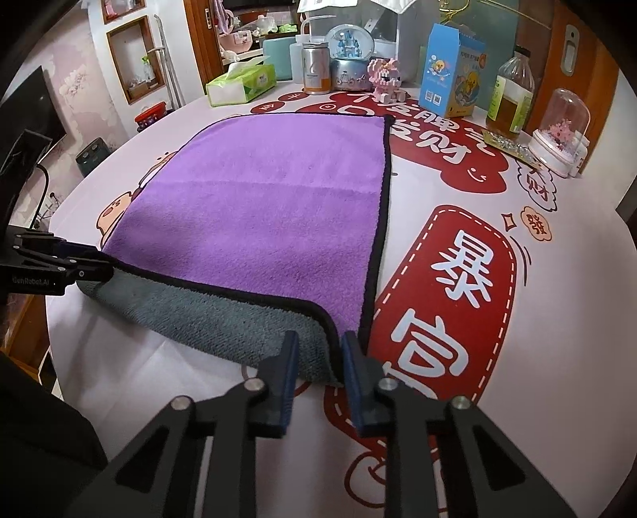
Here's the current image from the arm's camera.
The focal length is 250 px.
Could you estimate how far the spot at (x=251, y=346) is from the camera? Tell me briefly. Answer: About 0.135 m.
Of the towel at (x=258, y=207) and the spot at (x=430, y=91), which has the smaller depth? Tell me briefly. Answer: Closer: the towel at (x=258, y=207)
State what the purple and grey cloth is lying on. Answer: The cloth is lying on a table with a white cover printed with red designs.
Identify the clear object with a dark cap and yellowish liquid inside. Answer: It is a bottle.
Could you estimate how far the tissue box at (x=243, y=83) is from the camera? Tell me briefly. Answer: Looks like 0.336 m.
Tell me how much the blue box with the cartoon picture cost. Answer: The photo can't show its price.
